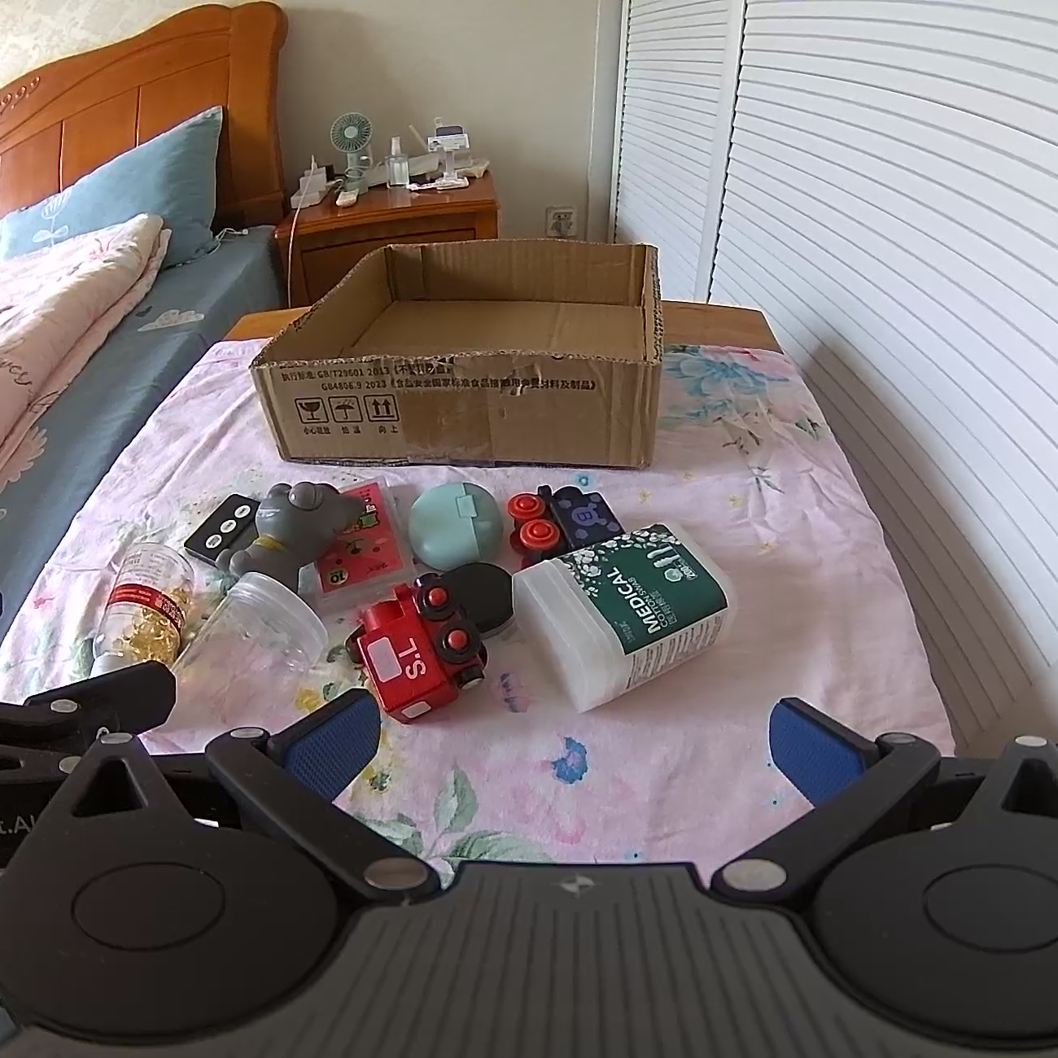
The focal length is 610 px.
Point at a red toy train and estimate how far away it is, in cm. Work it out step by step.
Location: (418, 648)
Edge pixels: (386, 600), (450, 702)
Apparent span = √((450 - 386)² + (702 - 600)²) = 120 px
Real span ≈ 5.2 cm
Distance = focal length · real span / apparent span = 610 · 5.2 / 120 = 26.4 cm
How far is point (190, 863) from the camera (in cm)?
5.1
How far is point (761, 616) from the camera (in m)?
0.296
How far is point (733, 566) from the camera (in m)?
0.320
